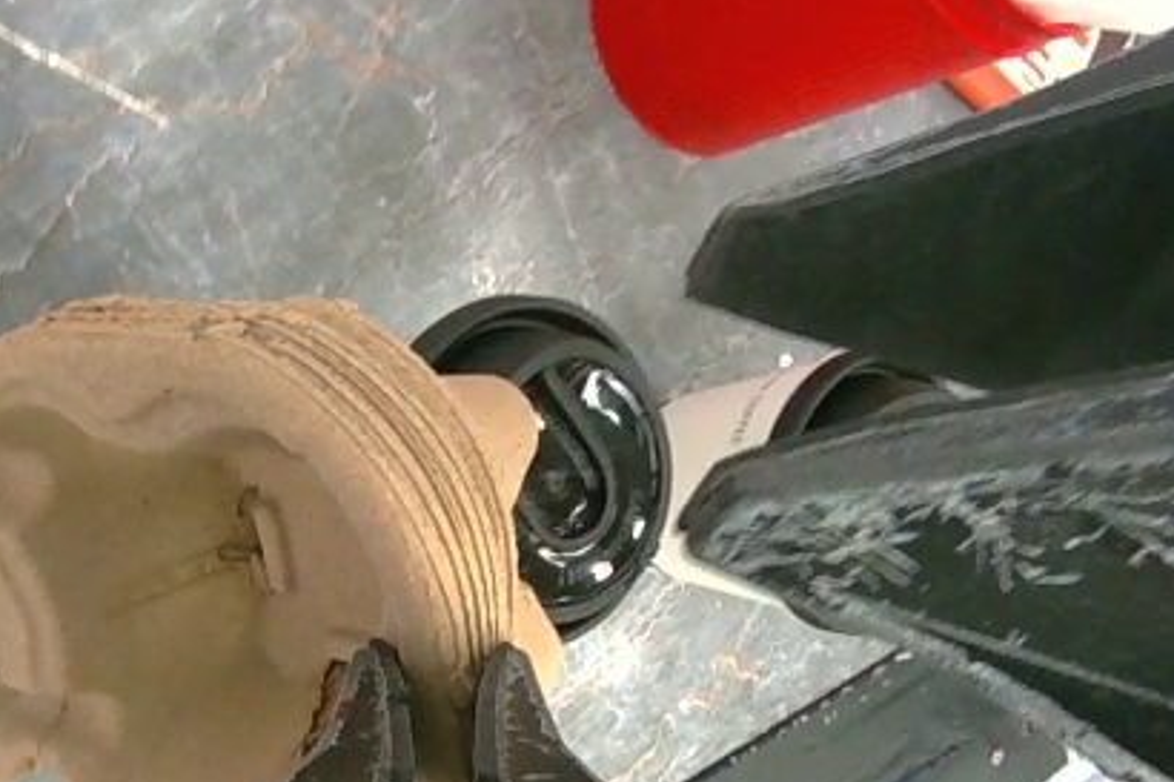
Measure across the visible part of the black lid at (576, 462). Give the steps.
True size: about 7.9 cm
Opposite edges: (498, 298), (633, 579)
Size in pixels = sqrt((633 - 498)^2 + (579 - 298)^2) = 312 px
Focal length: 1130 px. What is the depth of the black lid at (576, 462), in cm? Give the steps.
Distance = focal length * true size / size in pixels = 1130 * 7.9 / 312 = 28.6 cm
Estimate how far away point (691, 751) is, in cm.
46.8
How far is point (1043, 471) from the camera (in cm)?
9.7
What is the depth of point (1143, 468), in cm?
9.5
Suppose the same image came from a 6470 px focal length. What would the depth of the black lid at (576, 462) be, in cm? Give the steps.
Distance = focal length * true size / size in pixels = 6470 * 7.9 / 312 = 163.8 cm
